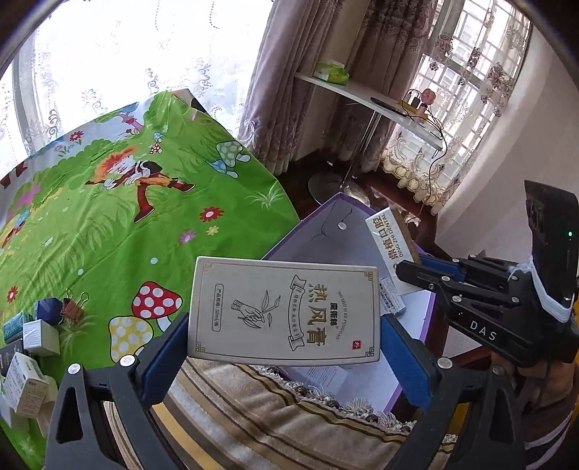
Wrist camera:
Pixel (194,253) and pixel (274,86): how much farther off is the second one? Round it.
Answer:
18 inches.
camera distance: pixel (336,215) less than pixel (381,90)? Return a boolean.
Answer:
True
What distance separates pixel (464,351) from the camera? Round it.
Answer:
28 inches.
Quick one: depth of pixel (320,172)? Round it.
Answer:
59 inches.
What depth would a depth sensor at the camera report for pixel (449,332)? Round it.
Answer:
36 inches.
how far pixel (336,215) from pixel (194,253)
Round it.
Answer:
11 inches.
